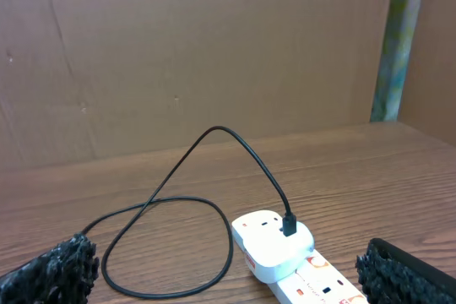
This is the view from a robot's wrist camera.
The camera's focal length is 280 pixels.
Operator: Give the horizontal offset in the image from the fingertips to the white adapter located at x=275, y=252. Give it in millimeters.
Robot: For the fingers to line up with the white adapter located at x=275, y=252, the hand should shift 40mm to the right.
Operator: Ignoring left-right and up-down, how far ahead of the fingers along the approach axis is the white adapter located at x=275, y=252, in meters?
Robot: Only counting the approach direction, the white adapter located at x=275, y=252 is forward of the fingertip plane by 0.128m.
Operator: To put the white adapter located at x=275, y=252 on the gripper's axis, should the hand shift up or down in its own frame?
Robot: In gripper coordinates, the vertical direction toward the white adapter located at x=275, y=252 is down.
